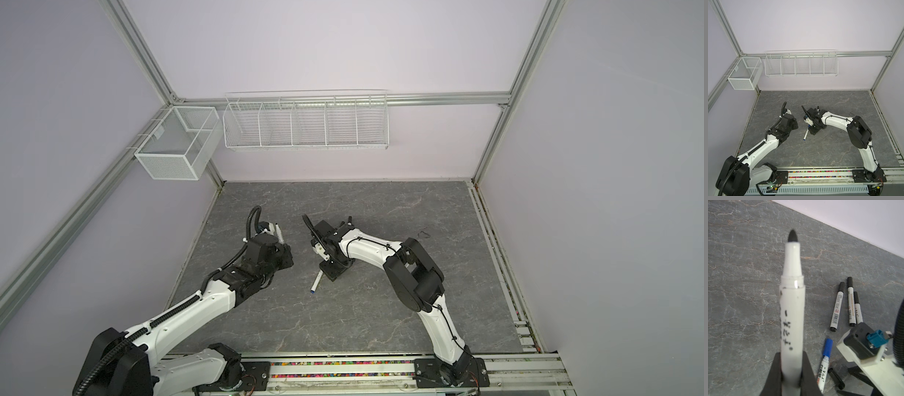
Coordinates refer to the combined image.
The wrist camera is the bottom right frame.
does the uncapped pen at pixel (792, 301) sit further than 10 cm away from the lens No.
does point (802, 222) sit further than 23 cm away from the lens Yes.
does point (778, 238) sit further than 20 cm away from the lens Yes.
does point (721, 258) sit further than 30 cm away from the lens No.
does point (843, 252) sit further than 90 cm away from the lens No.
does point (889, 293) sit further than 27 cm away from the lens Yes.
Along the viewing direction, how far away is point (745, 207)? 29.5 cm.
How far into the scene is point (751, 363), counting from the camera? 17.9 cm.
